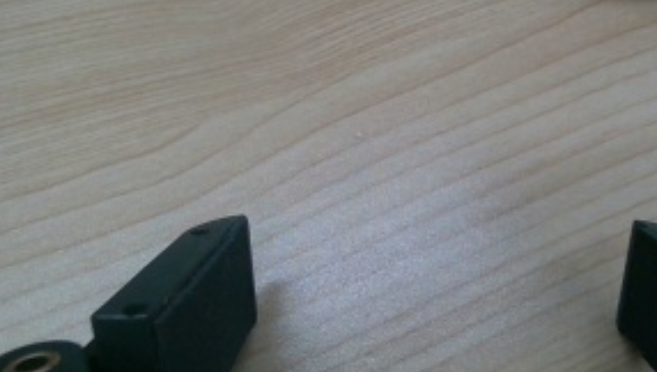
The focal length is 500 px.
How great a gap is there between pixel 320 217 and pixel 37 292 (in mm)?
62

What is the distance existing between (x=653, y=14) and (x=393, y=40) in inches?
3.09

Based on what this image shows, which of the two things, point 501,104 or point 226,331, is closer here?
point 226,331

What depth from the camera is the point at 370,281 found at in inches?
4.21

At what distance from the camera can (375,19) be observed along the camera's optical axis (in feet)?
0.488

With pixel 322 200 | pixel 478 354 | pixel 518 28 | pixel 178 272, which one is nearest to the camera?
pixel 178 272

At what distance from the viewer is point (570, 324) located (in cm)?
9.7

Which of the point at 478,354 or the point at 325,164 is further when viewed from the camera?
the point at 325,164

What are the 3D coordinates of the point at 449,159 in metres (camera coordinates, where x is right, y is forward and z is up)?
(0.030, 0.121, 0.006)

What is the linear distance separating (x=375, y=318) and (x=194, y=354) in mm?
43

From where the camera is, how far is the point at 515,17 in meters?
0.145

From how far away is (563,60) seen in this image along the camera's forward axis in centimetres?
13.5

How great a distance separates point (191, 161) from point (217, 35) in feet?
0.142

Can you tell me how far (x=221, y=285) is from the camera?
0.264 feet

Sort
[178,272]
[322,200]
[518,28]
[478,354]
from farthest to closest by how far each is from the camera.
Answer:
[518,28] → [322,200] → [478,354] → [178,272]

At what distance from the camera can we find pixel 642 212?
0.108 meters

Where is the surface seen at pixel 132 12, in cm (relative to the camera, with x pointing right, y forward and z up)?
(-5.7, 15.8, 5.1)

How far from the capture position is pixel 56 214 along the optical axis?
12.3 cm

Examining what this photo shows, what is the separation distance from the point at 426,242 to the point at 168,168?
0.065 metres

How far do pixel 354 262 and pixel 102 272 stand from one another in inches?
2.18

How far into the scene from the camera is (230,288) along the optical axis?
0.083 meters

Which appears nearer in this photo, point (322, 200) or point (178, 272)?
point (178, 272)

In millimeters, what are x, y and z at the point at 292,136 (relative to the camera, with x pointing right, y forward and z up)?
(-8, 129, 12)
